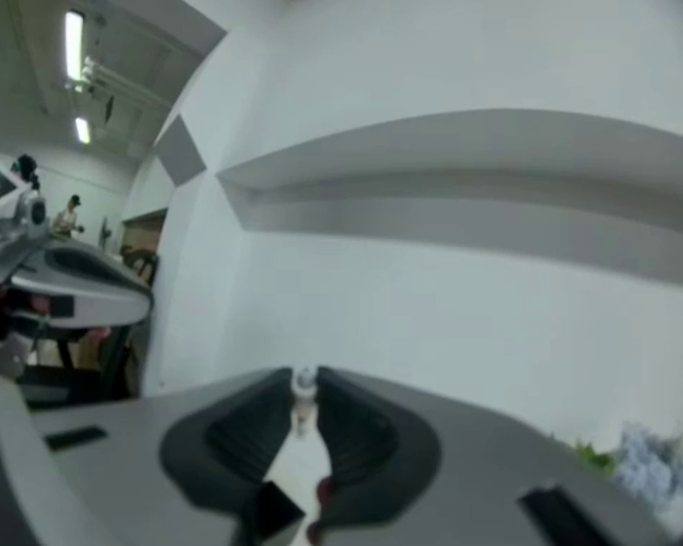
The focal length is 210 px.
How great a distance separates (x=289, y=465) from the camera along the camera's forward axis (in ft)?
1.358

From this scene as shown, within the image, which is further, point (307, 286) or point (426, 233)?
point (307, 286)

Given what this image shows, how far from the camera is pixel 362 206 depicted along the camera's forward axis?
1.526 ft

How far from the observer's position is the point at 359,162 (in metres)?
0.409

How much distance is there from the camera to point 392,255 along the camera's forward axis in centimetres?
41.8

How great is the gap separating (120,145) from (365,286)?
6.229 m

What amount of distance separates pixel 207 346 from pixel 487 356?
0.755 m

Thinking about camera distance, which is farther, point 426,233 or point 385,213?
point 385,213

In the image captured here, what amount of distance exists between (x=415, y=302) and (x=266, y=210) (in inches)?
20.07

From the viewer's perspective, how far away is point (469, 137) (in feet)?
0.885

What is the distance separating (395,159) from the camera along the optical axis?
1.240 feet

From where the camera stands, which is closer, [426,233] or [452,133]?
[452,133]

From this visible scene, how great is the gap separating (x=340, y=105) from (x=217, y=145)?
45.7 cm

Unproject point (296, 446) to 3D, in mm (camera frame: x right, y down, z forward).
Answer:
(-95, 430, 444)

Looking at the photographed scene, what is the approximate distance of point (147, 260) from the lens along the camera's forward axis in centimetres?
62.2

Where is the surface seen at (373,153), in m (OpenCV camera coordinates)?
(0.065, -0.219, 0.371)

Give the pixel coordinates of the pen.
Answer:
(302, 392)

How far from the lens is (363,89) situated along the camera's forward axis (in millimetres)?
302
